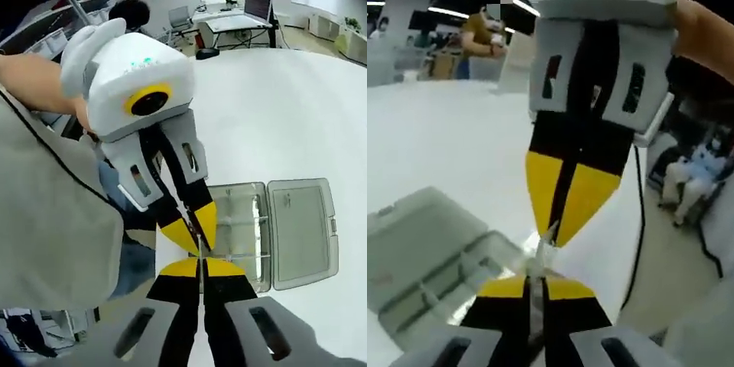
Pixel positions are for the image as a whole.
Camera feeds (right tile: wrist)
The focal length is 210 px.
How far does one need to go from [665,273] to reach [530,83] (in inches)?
76.70

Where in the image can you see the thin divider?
(542,253)

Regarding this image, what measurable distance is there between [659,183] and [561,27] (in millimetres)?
3312

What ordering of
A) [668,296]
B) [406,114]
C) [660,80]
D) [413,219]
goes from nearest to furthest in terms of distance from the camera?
[660,80]
[413,219]
[406,114]
[668,296]

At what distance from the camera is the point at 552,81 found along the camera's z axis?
101mm

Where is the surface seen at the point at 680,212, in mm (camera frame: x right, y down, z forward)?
(1626, 350, 2202)

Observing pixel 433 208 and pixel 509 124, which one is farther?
pixel 509 124

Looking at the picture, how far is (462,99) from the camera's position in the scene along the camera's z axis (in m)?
0.76

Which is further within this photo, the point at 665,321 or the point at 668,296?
the point at 668,296

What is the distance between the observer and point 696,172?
2.07m

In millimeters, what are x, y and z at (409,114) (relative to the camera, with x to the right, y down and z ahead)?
(-418, -213, 491)

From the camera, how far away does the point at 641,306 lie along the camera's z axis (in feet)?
3.80

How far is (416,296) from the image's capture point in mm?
137

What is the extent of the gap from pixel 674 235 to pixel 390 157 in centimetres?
260.8

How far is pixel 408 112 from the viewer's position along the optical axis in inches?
19.77

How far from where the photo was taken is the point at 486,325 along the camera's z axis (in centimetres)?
5.9

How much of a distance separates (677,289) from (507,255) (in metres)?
1.85

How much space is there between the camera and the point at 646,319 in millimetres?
1067
